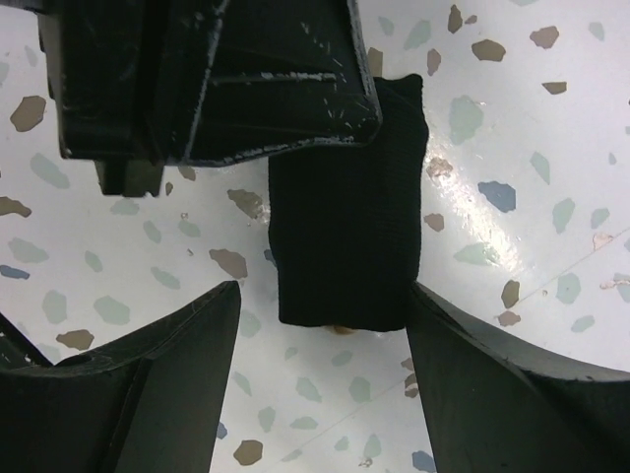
Is the point at 501,392 at less than 2 in from the camera? Write 1 for yes and 0 for no.
0
camera to the point at 452,19 distance pls
No need to be exact. Reply in plain English.
About 6 in.
What depth would a depth sensor at the camera report for the point at 271,364? No need to be exact. Reply in plain English.
It's about 8 in away.
Is the point at 468,102 farther from the camera than the point at 253,359? Write 1 for yes and 0 for no.
0
In this picture, how far from the camera is the point at 206,270? No need to be exact. Reply in plain English.
Close to 7 in.
